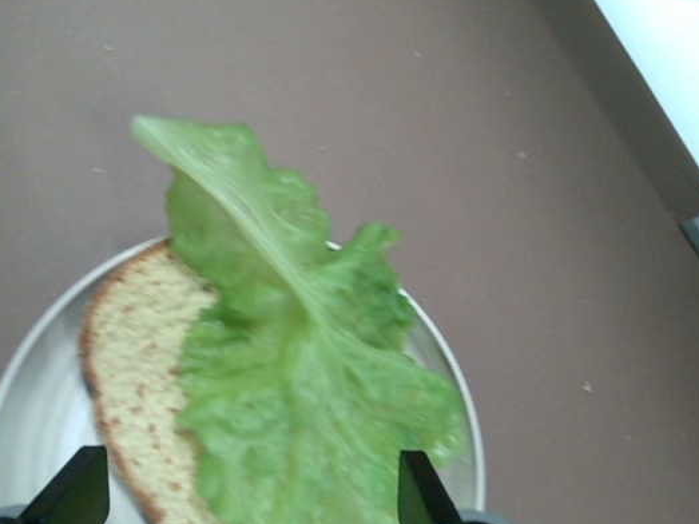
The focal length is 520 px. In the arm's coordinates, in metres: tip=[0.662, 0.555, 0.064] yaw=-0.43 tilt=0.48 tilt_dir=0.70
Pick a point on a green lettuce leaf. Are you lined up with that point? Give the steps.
Green lettuce leaf: pixel (308, 393)
Where the gripper would land: (247, 461)
Offset right in the picture ≈ 0.021 m
Offset up in the picture ≈ 0.023 m
Picture right, in the arm's axes = (cos(yaw), sin(yaw)) = (cos(-0.43), sin(-0.43)) = (0.909, -0.417)
Picture up, in the arm's axes = (-sin(yaw), cos(yaw)) = (0.417, 0.909)
Move = offset right × picture right + offset up × picture up = 0.021 × (0.909, -0.417) + 0.023 × (0.417, 0.909) = (0.029, 0.012) m
Goal = tip + move = (0.662, 0.555) + (0.029, 0.012) = (0.691, 0.567) m
Length of the move = √(0.029² + 0.012²) = 0.031 m
Lined up (within 0.02 m)? 0.031 ≥ 0.02, so no
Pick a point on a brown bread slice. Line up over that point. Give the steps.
Brown bread slice: pixel (145, 306)
Where the gripper would land: (247, 461)
Offset right in the picture ≈ -0.041 m
Offset up in the picture ≈ 0.057 m
Picture right, in the arm's axes = (cos(yaw), sin(yaw)) = (cos(-0.43), sin(-0.43)) = (0.909, -0.417)
Picture up, in the arm's axes = (-sin(yaw), cos(yaw)) = (0.417, 0.909)
Move = offset right × picture right + offset up × picture up = -0.041 × (0.909, -0.417) + 0.057 × (0.417, 0.909) = (-0.014, 0.069) m
Goal = tip + move = (0.662, 0.555) + (-0.014, 0.069) = (0.648, 0.624) m
Length of the move = √((-0.014)² + 0.069²) = 0.070 m
Already lined up (within 0.02 m)? 0.070 ≥ 0.02, so no
